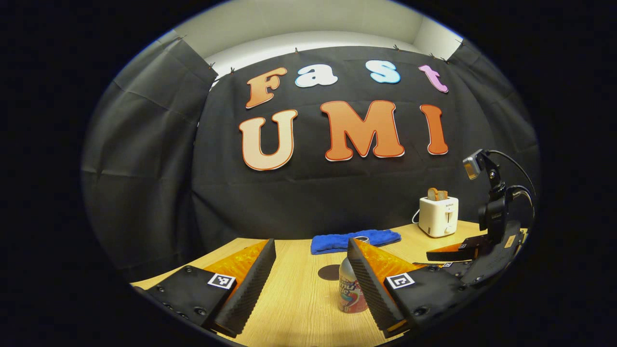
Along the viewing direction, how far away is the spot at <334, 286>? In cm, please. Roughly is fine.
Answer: It's roughly 28 cm from the lens.
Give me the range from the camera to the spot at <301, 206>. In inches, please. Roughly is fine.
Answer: Its depth is about 25 in.
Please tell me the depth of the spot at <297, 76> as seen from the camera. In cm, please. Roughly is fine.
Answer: Maybe 68 cm.
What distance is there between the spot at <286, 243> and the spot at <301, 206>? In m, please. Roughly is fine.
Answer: ~0.20 m
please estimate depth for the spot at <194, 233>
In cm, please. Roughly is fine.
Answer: 57 cm or so.
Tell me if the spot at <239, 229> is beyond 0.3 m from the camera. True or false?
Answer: True
